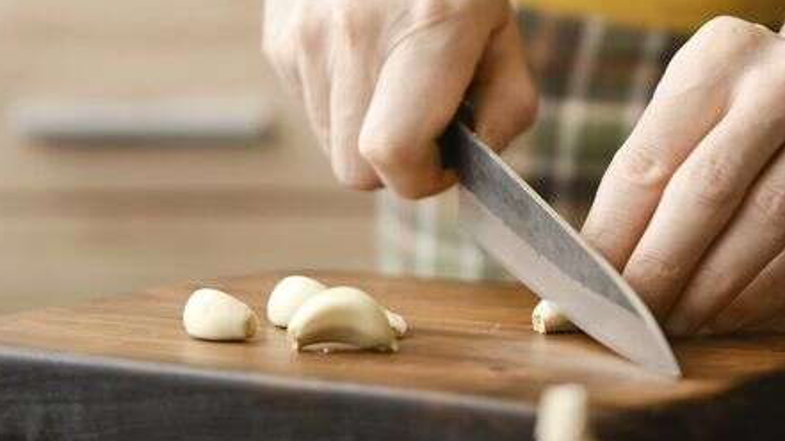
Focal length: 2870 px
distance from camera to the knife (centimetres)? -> 95.4 cm
